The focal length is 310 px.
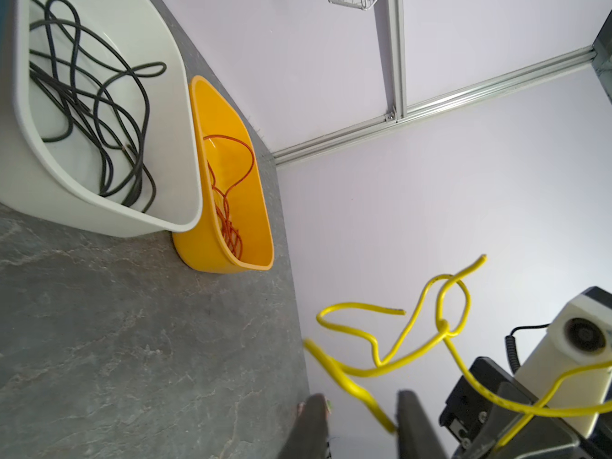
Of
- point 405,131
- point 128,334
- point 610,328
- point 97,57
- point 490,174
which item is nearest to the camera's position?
point 610,328

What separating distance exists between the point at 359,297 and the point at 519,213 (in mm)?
461

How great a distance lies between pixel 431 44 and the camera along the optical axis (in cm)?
70.7

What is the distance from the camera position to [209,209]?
1.199 feet

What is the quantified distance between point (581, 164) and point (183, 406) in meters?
0.976

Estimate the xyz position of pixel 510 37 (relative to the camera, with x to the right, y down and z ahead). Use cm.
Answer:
(51.4, -45.1, 71.1)

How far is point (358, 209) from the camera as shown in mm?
851

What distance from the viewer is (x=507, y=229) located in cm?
71.8

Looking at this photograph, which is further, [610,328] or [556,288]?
[556,288]

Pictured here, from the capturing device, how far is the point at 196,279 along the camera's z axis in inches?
16.39

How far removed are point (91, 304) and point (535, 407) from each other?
0.333 metres

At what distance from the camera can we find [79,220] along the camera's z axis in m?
0.259

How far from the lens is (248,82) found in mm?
745

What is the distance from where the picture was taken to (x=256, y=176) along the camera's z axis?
0.537m

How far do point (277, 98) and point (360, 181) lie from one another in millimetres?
296

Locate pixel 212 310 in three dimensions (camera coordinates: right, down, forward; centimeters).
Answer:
(-11.8, 10.0, 42.9)

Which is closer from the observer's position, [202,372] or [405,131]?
[202,372]
